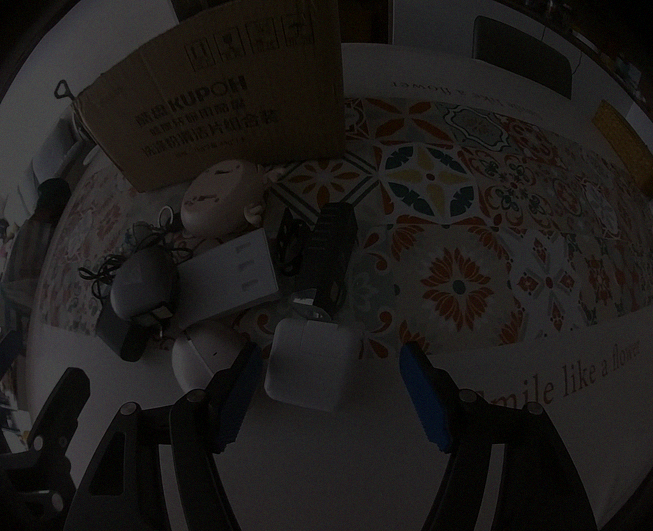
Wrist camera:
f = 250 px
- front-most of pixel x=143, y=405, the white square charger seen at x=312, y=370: white square charger seen at x=312, y=370
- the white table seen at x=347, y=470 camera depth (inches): 4.7
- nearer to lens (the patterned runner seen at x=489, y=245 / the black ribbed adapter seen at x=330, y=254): black ribbed adapter
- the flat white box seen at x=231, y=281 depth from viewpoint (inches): 5.9
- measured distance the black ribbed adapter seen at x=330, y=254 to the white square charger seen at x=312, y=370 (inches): 2.5
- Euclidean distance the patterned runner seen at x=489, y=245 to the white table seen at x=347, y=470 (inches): 7.2
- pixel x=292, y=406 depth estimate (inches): 5.4
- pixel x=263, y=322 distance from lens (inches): 6.2
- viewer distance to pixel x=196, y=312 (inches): 5.7
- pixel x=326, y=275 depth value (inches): 5.3
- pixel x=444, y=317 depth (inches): 5.8
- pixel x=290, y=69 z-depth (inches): 4.6
